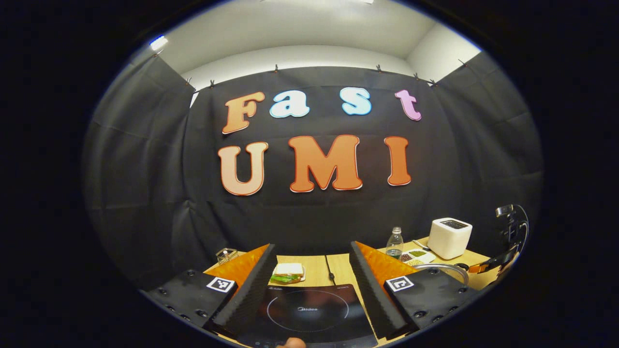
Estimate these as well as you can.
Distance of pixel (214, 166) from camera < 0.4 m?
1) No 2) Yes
1
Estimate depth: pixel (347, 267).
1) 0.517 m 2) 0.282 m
1
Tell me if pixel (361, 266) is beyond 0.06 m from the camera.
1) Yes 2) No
1
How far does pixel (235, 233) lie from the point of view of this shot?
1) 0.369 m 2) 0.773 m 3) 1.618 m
2
